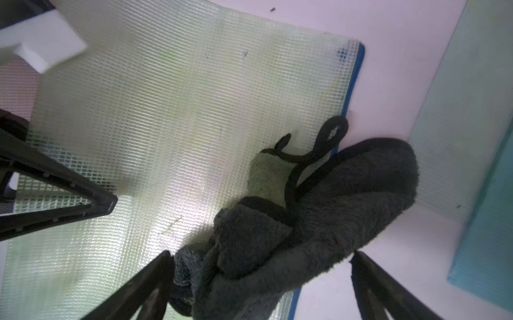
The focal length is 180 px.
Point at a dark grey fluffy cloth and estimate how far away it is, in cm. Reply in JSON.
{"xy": [367, 172], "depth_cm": 14.4}
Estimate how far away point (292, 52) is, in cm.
16.3
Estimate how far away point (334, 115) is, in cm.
16.0
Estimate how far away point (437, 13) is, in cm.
15.7
